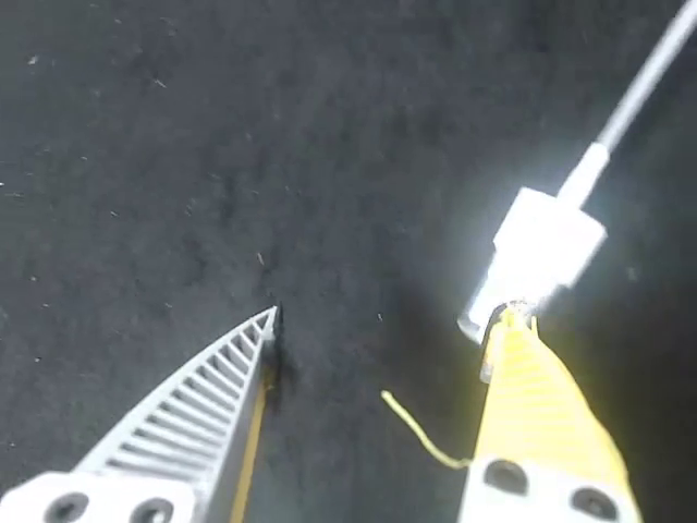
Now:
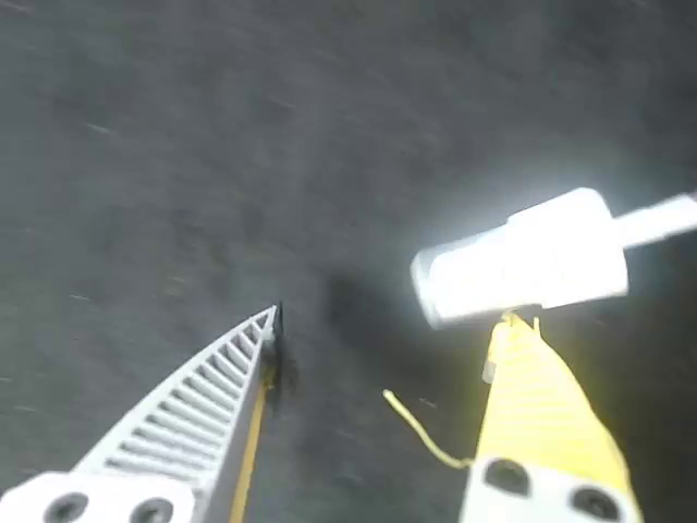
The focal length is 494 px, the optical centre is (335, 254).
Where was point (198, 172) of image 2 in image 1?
[233, 123]
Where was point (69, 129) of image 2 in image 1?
[141, 86]
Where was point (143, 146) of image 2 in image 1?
[194, 101]
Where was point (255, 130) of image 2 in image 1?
[281, 93]
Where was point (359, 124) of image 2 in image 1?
[361, 92]
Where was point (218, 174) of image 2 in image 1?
[248, 125]
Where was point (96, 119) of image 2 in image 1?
[163, 79]
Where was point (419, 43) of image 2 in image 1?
[412, 34]
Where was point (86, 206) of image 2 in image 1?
[142, 145]
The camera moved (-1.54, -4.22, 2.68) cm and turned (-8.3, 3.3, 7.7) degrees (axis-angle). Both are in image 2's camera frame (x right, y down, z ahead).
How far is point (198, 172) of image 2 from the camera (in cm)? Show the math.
In image 1: (233, 123)
Lens distortion: small
Corrected for the turn = (233, 123) rotated by (8.3, -3.3, -7.7) degrees = (174, 58)
Shift in y = 58 - 172 = -114 px
Pixels from centre = 58 - 254 = -196 px
Depth = (focal length × move down - pixels from centre × move ahead) / shift = (494 × (-4.22) - (-196) × 2.68) / (-114) = (-2084.68 - (-525.28)) / (-114) = -1559.4 / (-114) = 13.7 cm
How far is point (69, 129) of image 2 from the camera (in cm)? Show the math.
In image 1: (141, 86)
Lens distortion: small
Corrected for the turn = (141, 86) rotated by (8.3, -3.3, -7.7) degrees = (67, 29)
Shift in y = 29 - 129 = -100 px
Pixels from centre = 29 - 254 = -225 px
Depth = (focal length × move down - pixels from centre × move ahead) / shift = (494 × (-4.22) - (-225) × 2.68) / (-100) = (-2084.68 - (-603)) / (-100) = -1481.68 / (-100) = 14.8 cm
